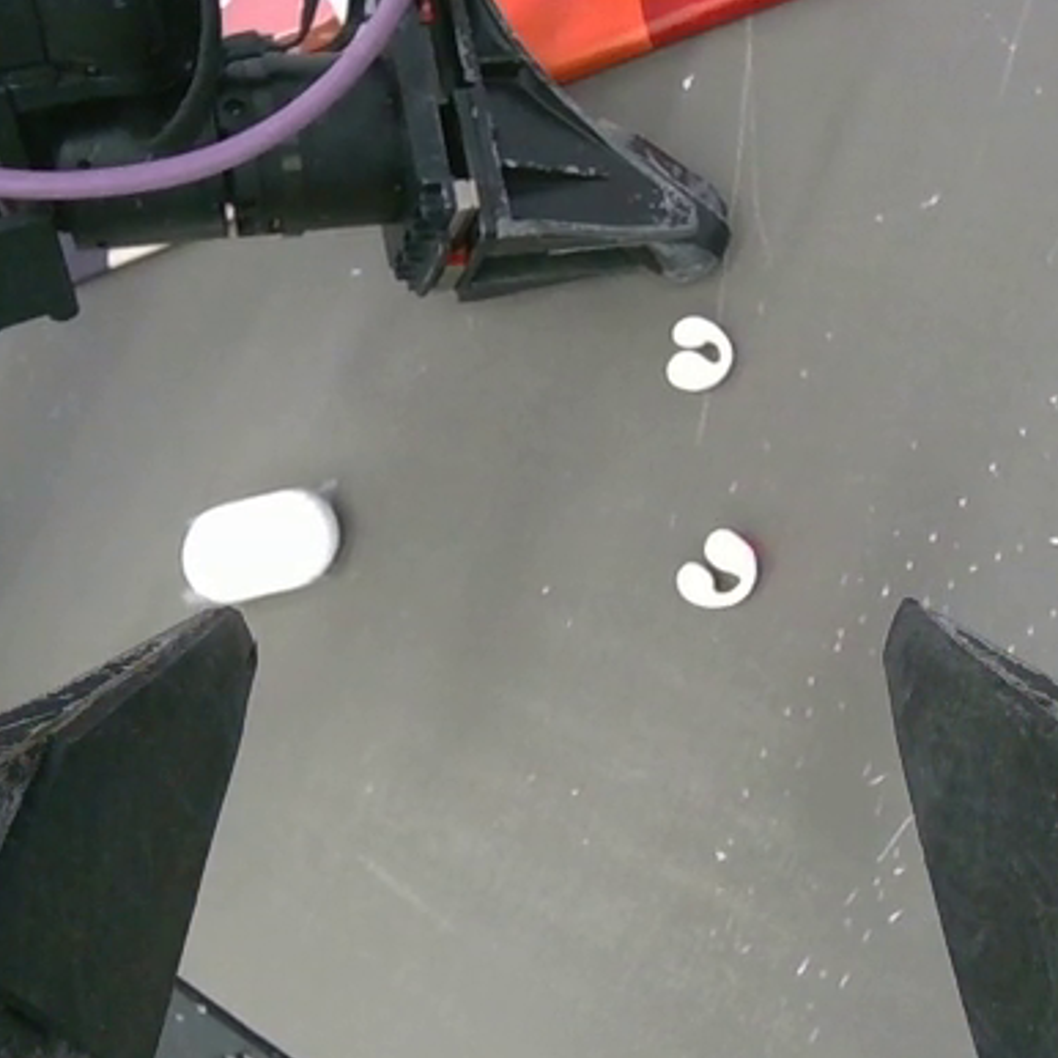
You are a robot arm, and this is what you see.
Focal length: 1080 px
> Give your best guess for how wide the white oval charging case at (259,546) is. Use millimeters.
42 millimeters.
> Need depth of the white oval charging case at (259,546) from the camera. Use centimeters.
42.0 centimeters.
